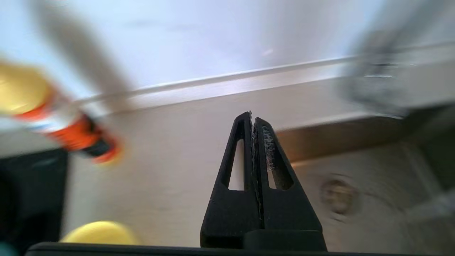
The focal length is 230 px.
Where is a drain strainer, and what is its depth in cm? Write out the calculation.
Location: (338, 193)
Endpoints: (331, 211), (344, 181)
Size in the image = sqrt((344 - 331)**2 + (211 - 181)**2) = 33 px
Actual size ~ 8.6 cm
Distance from the camera = focal length * actual size / size in the image = 230 * 8.6 / 33 = 59.9 cm
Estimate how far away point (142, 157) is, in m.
0.424
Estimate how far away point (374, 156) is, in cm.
61.6
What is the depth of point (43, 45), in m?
0.316
